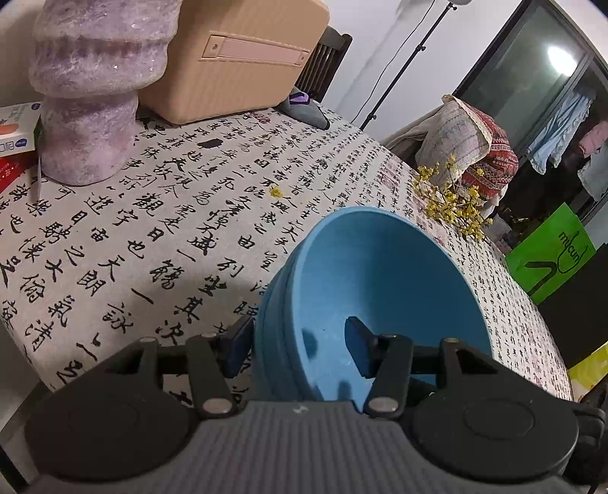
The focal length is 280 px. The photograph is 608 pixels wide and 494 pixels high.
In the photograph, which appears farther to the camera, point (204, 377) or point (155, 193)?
point (155, 193)

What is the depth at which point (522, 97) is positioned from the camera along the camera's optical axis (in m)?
1.35

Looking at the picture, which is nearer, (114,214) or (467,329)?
(467,329)

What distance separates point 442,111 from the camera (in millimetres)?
1036

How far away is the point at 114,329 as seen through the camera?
0.16 meters

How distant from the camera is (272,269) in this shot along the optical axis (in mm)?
259

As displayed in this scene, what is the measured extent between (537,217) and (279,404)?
13.250ft

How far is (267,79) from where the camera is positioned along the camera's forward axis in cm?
39.7

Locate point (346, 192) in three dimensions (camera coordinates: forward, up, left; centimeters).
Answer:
(42.3, 9.2, -6.8)

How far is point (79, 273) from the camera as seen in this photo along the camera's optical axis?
0.16 meters

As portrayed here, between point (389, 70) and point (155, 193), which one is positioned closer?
point (155, 193)

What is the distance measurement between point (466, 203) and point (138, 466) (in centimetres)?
68.6

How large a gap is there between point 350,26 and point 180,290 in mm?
1243

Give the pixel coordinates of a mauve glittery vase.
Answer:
(91, 95)

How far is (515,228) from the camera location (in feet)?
9.92

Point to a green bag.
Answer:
(551,255)

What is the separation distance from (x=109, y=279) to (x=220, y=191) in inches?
6.06

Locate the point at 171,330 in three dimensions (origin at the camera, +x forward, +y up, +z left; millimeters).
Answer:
(179, -54, 91)

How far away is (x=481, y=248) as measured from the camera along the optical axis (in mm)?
627

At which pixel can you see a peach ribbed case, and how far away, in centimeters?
(236, 65), 30.8 centimeters
